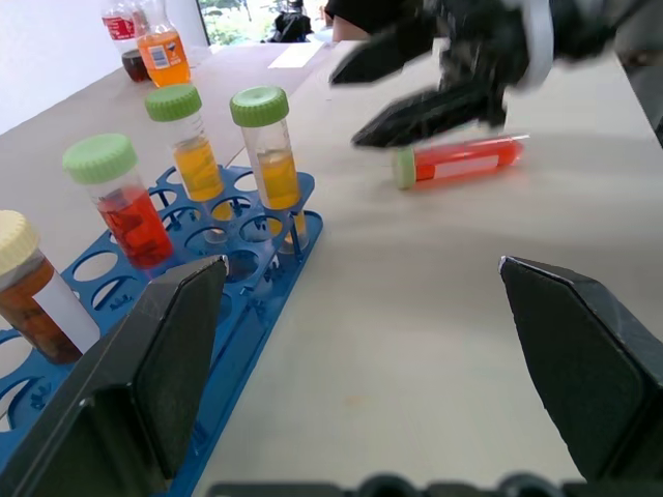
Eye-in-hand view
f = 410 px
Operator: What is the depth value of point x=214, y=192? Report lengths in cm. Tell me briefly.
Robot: Roughly 29.5 cm.
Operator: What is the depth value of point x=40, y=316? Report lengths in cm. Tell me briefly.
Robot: Roughly 18.3 cm.
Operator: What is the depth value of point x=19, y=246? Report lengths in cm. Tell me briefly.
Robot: Roughly 16.8 cm.
